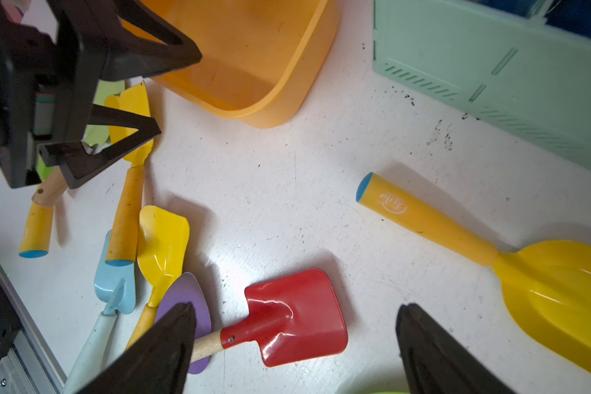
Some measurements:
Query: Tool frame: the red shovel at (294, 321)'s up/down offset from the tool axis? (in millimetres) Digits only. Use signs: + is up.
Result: -109
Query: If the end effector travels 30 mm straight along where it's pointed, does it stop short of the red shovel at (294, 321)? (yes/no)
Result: yes
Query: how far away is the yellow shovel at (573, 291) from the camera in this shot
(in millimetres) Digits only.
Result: 158
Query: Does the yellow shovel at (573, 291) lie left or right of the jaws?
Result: right
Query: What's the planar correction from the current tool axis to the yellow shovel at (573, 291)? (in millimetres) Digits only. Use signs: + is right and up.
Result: [183, -43]
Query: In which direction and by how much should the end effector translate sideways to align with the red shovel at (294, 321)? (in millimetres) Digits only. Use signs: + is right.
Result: -7
